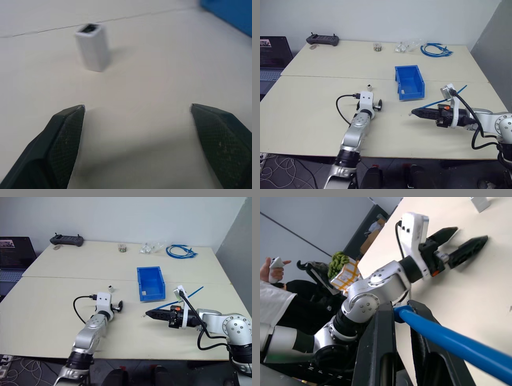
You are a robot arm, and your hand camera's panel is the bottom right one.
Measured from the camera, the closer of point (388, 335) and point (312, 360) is point (388, 335).
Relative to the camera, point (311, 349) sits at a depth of 31.5 centimeters.
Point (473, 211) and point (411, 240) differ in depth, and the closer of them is point (411, 240).
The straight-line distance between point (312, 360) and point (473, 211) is 45.1 centimeters.
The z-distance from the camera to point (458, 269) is 27.7 centimeters.
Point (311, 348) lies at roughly 31.6 centimeters from the camera.
